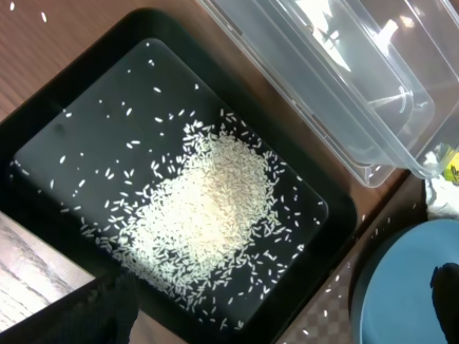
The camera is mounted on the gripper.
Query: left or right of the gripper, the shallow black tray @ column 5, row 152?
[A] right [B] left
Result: [B] left
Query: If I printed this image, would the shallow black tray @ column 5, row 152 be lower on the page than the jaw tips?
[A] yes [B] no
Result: [B] no
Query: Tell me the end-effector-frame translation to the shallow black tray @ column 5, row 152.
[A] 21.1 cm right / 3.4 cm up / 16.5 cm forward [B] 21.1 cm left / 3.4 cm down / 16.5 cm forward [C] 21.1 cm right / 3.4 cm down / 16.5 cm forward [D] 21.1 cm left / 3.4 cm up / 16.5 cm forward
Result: [B] 21.1 cm left / 3.4 cm down / 16.5 cm forward
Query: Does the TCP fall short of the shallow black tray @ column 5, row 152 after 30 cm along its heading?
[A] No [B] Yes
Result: [A] No
